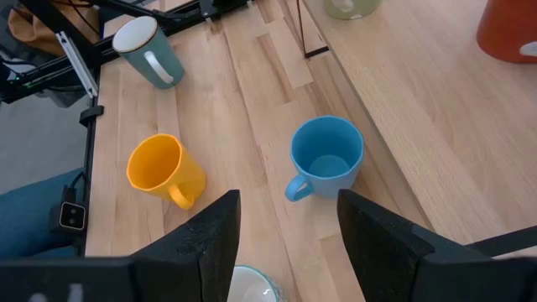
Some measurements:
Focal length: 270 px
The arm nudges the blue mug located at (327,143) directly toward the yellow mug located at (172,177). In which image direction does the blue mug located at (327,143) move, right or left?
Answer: Left
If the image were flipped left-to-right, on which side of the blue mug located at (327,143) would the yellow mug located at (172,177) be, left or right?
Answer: Right
